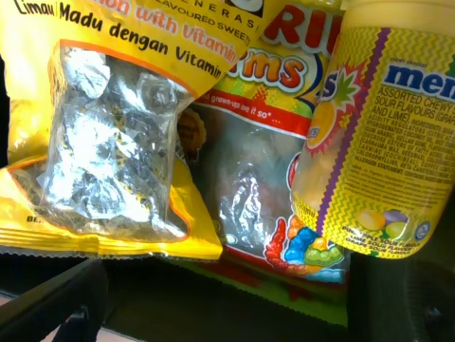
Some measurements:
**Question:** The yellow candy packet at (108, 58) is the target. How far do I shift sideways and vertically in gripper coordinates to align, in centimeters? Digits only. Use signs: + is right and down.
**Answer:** (-4.8, -6.2)

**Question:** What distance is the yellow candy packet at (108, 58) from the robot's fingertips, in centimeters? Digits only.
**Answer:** 8.6

